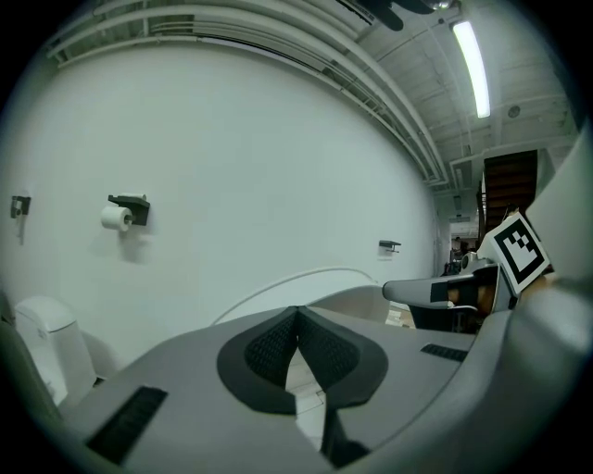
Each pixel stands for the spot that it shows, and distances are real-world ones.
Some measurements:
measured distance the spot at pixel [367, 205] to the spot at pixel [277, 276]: 0.91 m
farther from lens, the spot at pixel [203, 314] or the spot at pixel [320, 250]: the spot at pixel [320, 250]
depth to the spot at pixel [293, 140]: 0.75 m
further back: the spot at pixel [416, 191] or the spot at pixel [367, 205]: the spot at pixel [416, 191]
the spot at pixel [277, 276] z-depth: 0.69 m
